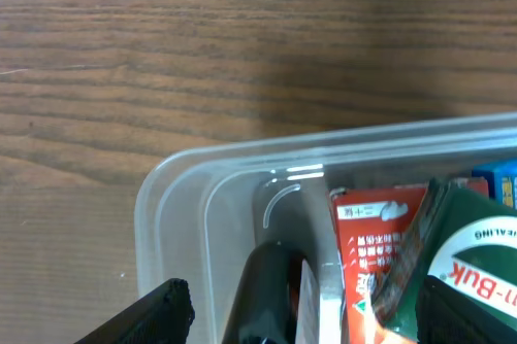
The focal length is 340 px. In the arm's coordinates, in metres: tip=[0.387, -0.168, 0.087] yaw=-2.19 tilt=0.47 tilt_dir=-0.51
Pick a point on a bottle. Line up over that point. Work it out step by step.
Bottle: pixel (269, 335)
Going straight down, the gripper lands at: (301, 251)
Gap right in the image ≈ -0.009 m
Gap up in the image ≈ -0.020 m
Image right, in the arm's axes = (cos(yaw), sin(yaw)) = (cos(-2.19), sin(-2.19)) = (-0.580, -0.814)
Image up, in the arm's axes = (-sin(yaw), cos(yaw)) = (0.814, -0.580)
Move = gap right × image right + gap up × image up = -0.009 × (-0.580, -0.814) + (-0.020) × (0.814, -0.580) = (-0.011, 0.019) m
Target = tip + move = (0.387, -0.168) + (-0.011, 0.019) = (0.376, -0.149) m
Distance to move = √((-0.011)² + 0.019²) = 0.022 m
Lined up before moving (within 0.02 m)? 0.022 ≥ 0.02, so no
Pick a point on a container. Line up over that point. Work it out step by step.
Container: pixel (231, 196)
Going straight down, the gripper lands at: (301, 251)
Gap right in the image ≈ -0.041 m
Gap up in the image ≈ 0.023 m
Image right, in the arm's axes = (cos(yaw), sin(yaw)) = (cos(-2.19), sin(-2.19)) = (-0.580, -0.814)
Image up, in the arm's axes = (-sin(yaw), cos(yaw)) = (0.814, -0.580)
Move = gap right × image right + gap up × image up = -0.041 × (-0.580, -0.814) + 0.023 × (0.814, -0.580) = (0.043, 0.020) m
Target = tip + move = (0.387, -0.168) + (0.043, 0.020) = (0.430, -0.148) m
Distance to move = √(0.043² + 0.020²) = 0.047 m
Lined up before moving (within 0.02 m)? 0.047 ≥ 0.02, so no
